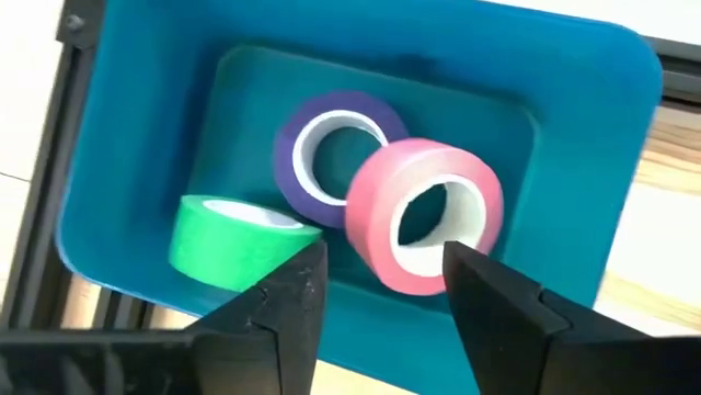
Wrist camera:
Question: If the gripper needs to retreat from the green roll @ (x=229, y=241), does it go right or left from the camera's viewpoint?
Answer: Right.

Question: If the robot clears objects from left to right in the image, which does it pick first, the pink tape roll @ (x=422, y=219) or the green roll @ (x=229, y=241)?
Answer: The green roll.

